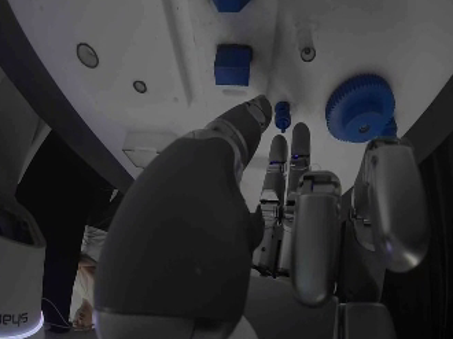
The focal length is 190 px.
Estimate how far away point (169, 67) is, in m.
0.125
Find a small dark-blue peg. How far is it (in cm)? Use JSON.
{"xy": [282, 115], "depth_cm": 15.0}
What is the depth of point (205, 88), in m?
0.139
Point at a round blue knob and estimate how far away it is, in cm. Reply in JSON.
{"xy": [361, 106], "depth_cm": 12.5}
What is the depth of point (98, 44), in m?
0.105
